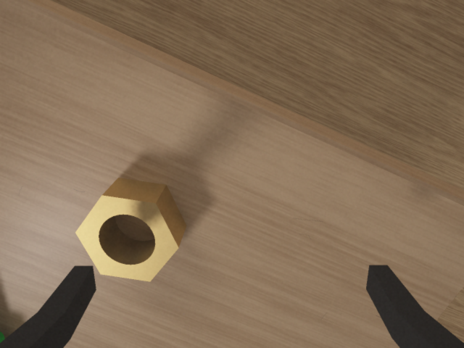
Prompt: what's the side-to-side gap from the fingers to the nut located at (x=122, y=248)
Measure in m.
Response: left: 0.050 m

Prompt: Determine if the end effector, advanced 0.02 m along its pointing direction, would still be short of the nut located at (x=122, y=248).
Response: yes

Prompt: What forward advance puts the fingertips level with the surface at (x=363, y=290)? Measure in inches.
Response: 1.5 in

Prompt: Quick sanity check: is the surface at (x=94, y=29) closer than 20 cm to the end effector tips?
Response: yes

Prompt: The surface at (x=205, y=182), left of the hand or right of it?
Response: left

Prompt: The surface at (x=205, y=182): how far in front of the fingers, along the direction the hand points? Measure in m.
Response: 0.041 m

